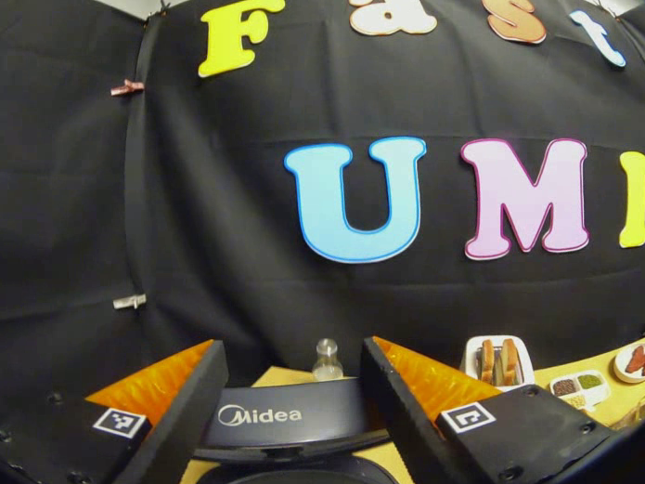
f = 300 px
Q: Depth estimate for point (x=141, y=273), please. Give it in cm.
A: 74.6 cm
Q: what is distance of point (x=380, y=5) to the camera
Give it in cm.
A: 55.9 cm
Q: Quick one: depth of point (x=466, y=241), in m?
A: 0.621 m
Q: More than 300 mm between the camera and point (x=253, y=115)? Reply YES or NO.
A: YES
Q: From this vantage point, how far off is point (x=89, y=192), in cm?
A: 60.1 cm
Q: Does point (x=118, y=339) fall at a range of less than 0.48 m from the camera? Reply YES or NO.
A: NO
